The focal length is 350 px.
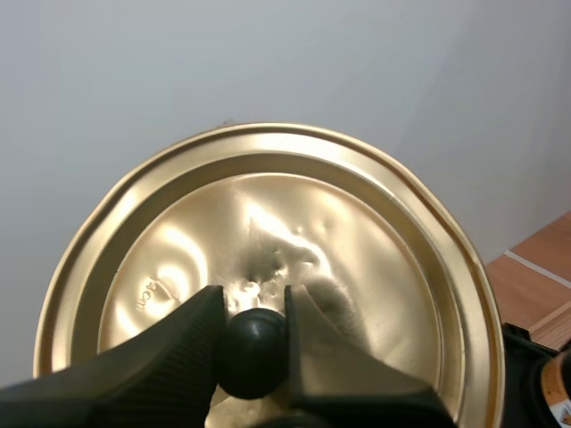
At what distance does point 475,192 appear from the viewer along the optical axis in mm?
573

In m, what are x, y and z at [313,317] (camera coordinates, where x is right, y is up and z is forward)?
(0.006, -0.028, 0.091)

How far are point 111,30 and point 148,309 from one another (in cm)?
29.2

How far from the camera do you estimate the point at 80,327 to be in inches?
5.46

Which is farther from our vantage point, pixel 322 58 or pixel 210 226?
pixel 322 58

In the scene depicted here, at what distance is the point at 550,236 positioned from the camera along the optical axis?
649 mm

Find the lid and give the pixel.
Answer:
(357, 268)

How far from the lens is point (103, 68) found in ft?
1.069

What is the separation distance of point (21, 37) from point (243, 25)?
196 millimetres

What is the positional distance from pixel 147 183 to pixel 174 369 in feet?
0.306

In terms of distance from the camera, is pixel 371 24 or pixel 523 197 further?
pixel 523 197

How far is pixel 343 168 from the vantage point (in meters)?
0.139

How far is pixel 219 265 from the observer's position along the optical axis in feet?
0.467

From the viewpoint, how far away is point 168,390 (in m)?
0.072

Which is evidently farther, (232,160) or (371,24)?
(371,24)

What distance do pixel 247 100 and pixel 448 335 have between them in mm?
327

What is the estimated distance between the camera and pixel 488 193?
585 mm

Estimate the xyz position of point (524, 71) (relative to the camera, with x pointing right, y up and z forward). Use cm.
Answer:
(34.8, 21.2, 51.5)
